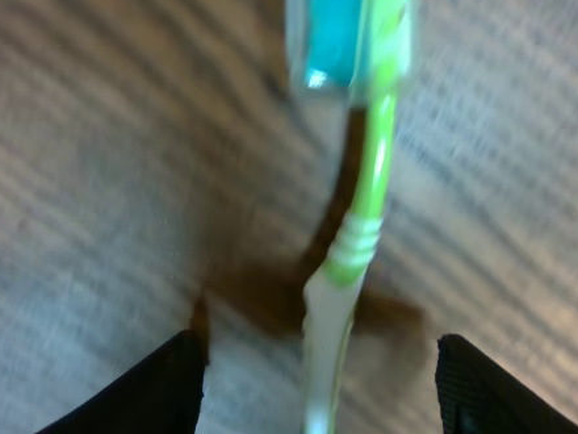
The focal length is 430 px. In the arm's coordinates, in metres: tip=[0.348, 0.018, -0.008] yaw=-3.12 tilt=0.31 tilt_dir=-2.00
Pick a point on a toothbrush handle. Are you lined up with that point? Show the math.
Toothbrush handle: at (354, 225)
Where the gripper would land: (315, 340)
Error right in the image ≈ 0.008 m
Error up in the image ≈ 0.028 m
Image right, in the arm's axes = (cos(yaw), sin(yaw)) = (cos(-3.12), sin(-3.12)) = (-1.000, -0.022)
Image up, in the arm's axes = (-sin(yaw), cos(yaw)) = (0.022, -1.000)
Move = error right × image right + error up × image up = 0.008 × (-1.000, -0.022) + 0.028 × (0.022, -1.000) = (-0.007, -0.028) m
Goal = tip + move = (0.348, 0.018) + (-0.007, -0.028) = (0.341, -0.010) m
Distance to move = √((-0.007)² + (-0.028)²) = 0.029 m
Lined up (within 0.02 m)? 0.029 ≥ 0.02, so no
